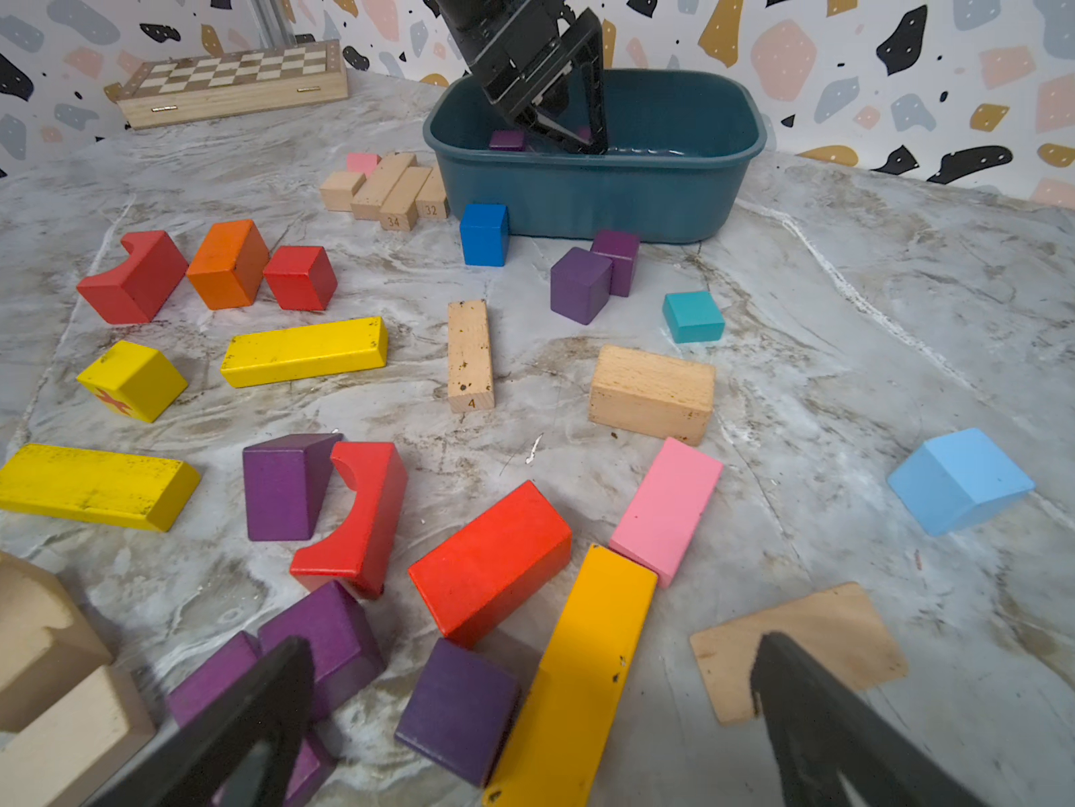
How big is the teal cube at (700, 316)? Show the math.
Physical size ≈ 3.2 cm
Opposite edges: (666, 319), (720, 315)
Apparent size = √((720 - 666)² + (319 - 315)²) = 54 px
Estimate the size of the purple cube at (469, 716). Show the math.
Physical size ≈ 3.2 cm
Opposite edges: (414, 690), (506, 734)
Apparent size = √((506 - 414)² + (734 - 690)²) = 102 px
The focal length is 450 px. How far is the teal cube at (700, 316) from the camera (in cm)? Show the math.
Distance = focal length · physical size / apparent size = 450 · 3.2 / 54 = 26.7 cm
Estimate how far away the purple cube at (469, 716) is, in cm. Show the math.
Distance = focal length · physical size / apparent size = 450 · 3.2 / 102 = 14.1 cm
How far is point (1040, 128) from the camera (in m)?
0.375
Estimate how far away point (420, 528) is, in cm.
21.3
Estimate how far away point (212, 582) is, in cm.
20.1
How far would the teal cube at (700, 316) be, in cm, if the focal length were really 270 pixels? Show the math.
Distance = focal length · physical size / apparent size = 270 · 3.2 / 54 = 16.0 cm
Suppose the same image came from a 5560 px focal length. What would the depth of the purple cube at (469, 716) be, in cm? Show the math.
Distance = focal length · physical size / apparent size = 5560 · 3.2 / 102 = 174.4 cm
